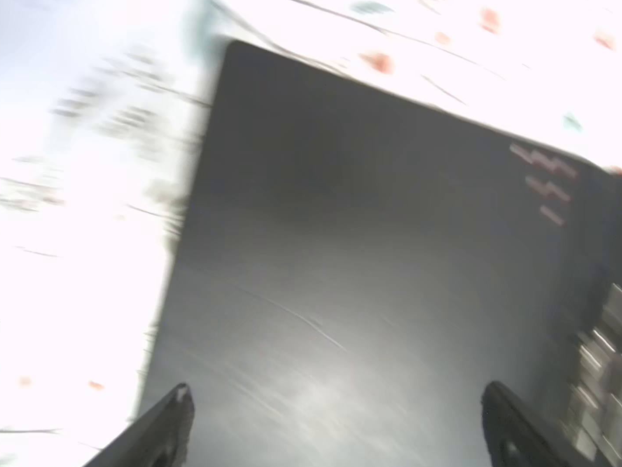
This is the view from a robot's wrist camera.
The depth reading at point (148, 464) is 8 cm.
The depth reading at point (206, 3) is 16 cm.
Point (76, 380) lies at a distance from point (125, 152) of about 12 cm.
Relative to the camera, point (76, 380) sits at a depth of 17 cm.
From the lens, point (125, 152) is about 17 cm away.
